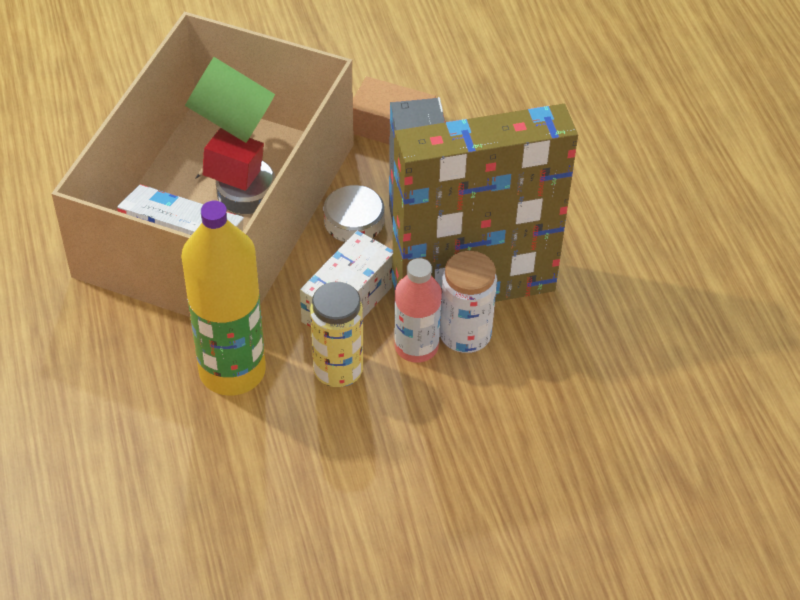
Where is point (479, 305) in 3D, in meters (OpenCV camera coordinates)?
(0.101, 0.007, 1.995)

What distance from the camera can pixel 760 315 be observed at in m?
2.12

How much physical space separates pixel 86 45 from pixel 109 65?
0.198 ft

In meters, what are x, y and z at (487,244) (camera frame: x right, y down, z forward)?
(0.113, -0.072, 2.030)

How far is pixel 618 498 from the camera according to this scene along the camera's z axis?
1.94 m

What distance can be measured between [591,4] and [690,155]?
35.4 cm

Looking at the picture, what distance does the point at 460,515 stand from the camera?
192.3 centimetres

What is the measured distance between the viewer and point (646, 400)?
2034 millimetres

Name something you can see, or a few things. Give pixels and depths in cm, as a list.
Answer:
- box (486,195): 195.4 cm
- bottle (417,313): 198.4 cm

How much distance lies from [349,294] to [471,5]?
0.75 meters

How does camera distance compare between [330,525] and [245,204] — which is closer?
[330,525]

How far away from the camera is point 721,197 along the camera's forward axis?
7.406 feet

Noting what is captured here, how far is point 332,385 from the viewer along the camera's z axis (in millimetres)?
2031

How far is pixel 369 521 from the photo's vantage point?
6.285ft

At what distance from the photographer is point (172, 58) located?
2.23 metres

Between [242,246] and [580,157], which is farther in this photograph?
[580,157]

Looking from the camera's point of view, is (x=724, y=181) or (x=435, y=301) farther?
(x=724, y=181)

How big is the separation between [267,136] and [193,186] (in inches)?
5.64
